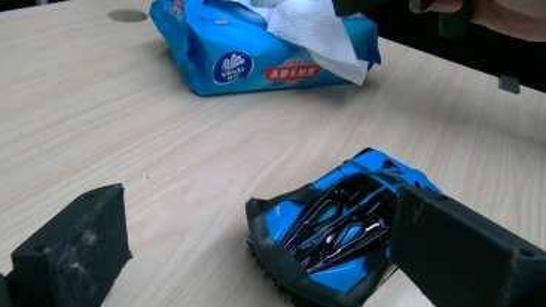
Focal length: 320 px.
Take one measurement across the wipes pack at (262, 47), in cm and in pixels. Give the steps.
Actual size: about 20.6 cm
Edges: (170, 47), (377, 47)
Apparent size = 377 - 170 = 207 px
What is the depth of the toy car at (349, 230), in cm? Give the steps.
Actual size: about 6.0 cm
Edges: (302, 187), (393, 271)
Apparent size = sqrt((393 - 302)^2 + (271 - 187)^2) = 124 px
Distance = focal length * actual size / apparent size = 320 * 6.0 / 124 = 15.5 cm
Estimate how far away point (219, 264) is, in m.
0.171
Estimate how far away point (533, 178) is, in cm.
26.4
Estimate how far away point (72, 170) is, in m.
0.206
